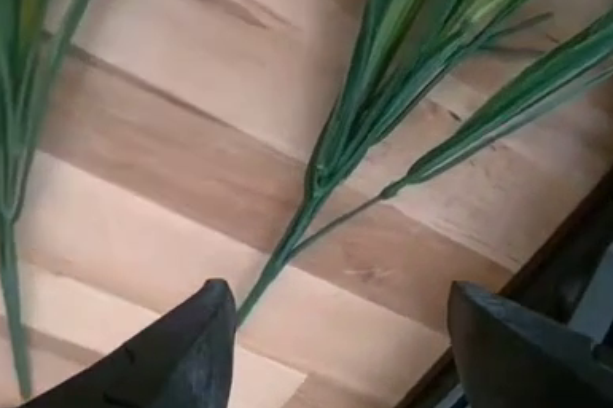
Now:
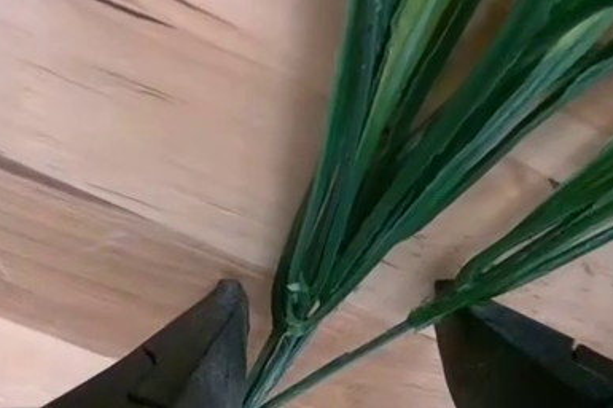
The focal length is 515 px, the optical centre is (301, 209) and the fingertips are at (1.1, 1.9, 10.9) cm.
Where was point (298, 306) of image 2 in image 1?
[320, 179]
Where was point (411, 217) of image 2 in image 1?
[381, 126]
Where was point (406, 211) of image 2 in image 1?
[379, 123]
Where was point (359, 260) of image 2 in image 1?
[355, 151]
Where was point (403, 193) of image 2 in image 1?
[378, 114]
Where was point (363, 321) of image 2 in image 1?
[354, 194]
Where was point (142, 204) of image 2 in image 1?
[241, 123]
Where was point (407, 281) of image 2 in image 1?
[379, 170]
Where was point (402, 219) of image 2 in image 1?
[376, 128]
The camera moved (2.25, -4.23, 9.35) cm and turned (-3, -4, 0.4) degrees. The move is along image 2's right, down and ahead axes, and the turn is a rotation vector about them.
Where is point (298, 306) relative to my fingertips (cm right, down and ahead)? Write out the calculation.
Match in image 1: (320, 179)
Lens distortion: small
Without the rotation = (320, 179) rotated by (3, 4, -0.4) degrees = (356, 151)
Shift in y = 151 − 306 = -155 px
Pixels from centre = 151 − 209 = -58 px
Depth = (focal length × move down − pixels from centre × move ahead) / shift = (515 × (-4.23) − (-58) × 9.35) / (-155) = (-2178.45 − (-542.3)) / (-155) = -1636.15 / (-155) = 10.6 cm
Right of the camera = (x − centre x) × depth / focal length = (298 − 301) × 10.6 / 515 = -0.1 cm
Down from the camera = (y − centre y) × depth / focal length = (306 − 209) × 10.6 / 515 = 2.0 cm
From the fingertips = (right, down, depth) − fingertips = (-0.1, 2.0, 10.6) − (1.1, 1.9, 10.9) = (-1.2, 0.1, -0.3) cm
Between the fingers? yes
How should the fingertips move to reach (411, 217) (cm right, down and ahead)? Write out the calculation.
Match in image 1: (381, 126)
Lens distortion: small
Without the rotation = (381, 126) rotated by (3, 4, -0.4) degrees = (419, 96)
Shift in y = 96 − 217 = -121 px
Pixels from centre = 96 − 209 = -113 px
Depth = (focal length × move down − pixels from centre × move ahead) / shift = (515 × (-4.23) − (-113) × 9.35) / (-121) = (-2178.45 − (-1056.55)) / (-121) = -1121.9 / (-121) = 9.3 cm
Right of the camera = (x − centre x) × depth / focal length = (411 − 301) × 9.3 / 515 = 2.0 cm
Down from the camera = (y − centre y) × depth / focal length = (217 − 209) × 9.3 / 515 = 0.1 cm
From the fingertips = (right, down, depth) − fingertips = (2.0, 0.1, 9.3) − (1.1, 1.9, 10.9) = (0.9, -1.8, -1.6) cm
Between the fingers? no
